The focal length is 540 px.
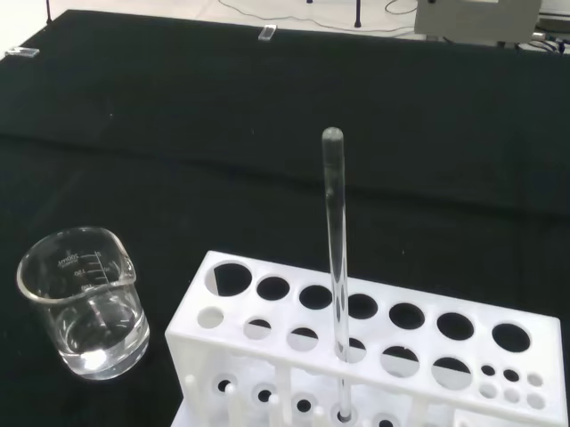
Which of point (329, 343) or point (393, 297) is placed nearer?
point (329, 343)

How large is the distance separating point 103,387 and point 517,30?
7.273ft

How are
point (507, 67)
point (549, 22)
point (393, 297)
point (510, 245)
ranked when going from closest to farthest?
point (393, 297) < point (510, 245) < point (507, 67) < point (549, 22)

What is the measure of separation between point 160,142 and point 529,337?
0.444m

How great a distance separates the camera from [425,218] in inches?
20.46

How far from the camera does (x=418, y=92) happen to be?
2.239 ft

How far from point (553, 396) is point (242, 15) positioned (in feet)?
8.742

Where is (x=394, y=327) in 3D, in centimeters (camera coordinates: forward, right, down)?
(32.6, 6.3, 6.8)

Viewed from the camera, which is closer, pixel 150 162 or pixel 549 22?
pixel 150 162

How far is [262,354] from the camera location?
31.6 cm

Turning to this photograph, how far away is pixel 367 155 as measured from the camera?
0.594 metres

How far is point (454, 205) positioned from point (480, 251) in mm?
61

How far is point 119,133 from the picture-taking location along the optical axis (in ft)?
2.098

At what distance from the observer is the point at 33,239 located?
0.517 m

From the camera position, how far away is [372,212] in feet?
1.733

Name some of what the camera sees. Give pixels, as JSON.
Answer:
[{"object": "glass rod", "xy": [335, 267]}]

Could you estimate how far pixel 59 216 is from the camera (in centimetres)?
53.8

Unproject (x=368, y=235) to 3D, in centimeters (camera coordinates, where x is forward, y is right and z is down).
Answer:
(50.6, 7.5, 1.9)
